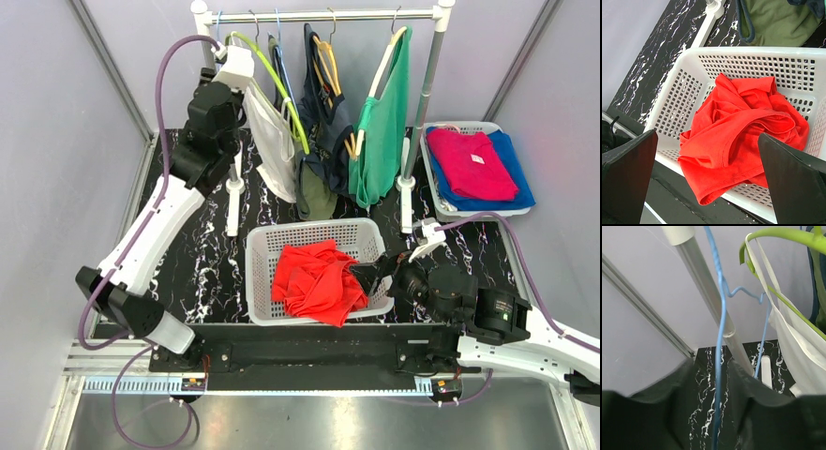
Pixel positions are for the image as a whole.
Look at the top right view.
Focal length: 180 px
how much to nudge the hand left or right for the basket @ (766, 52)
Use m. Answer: Roughly 0.109m to the right for the basket @ (766, 52).
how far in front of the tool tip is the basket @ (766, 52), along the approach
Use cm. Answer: Roughly 21.6cm.
